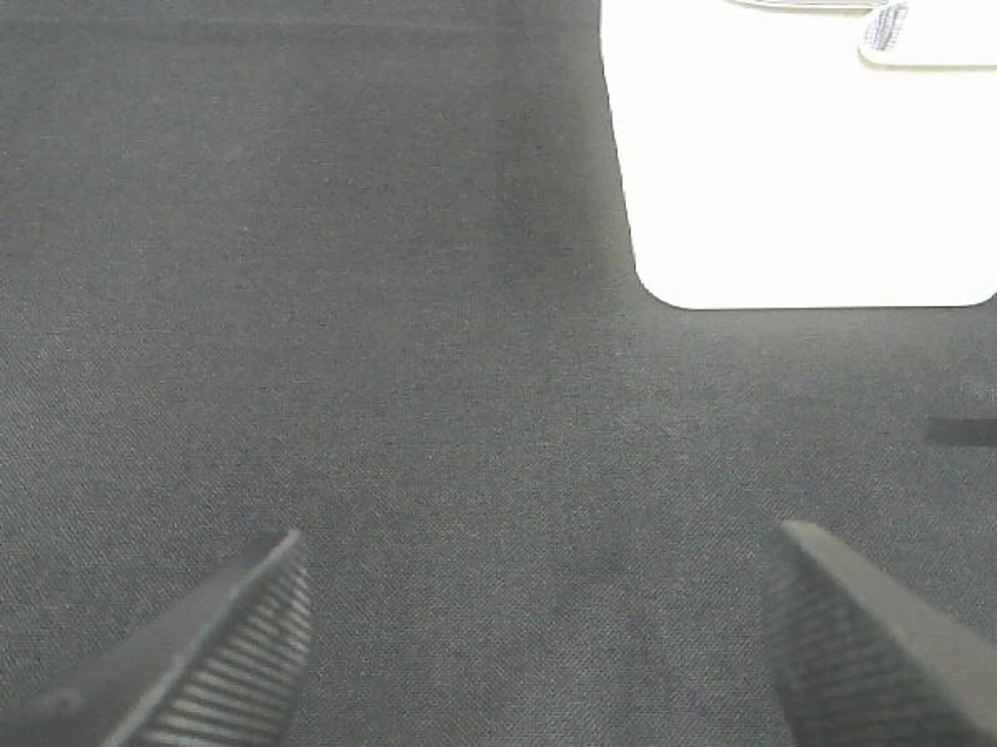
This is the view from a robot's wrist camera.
Operator: Current distance from fingertips to the dark strip at (x=996, y=433)?
A: 38.7 cm
B: 26.4 cm
Robot: A
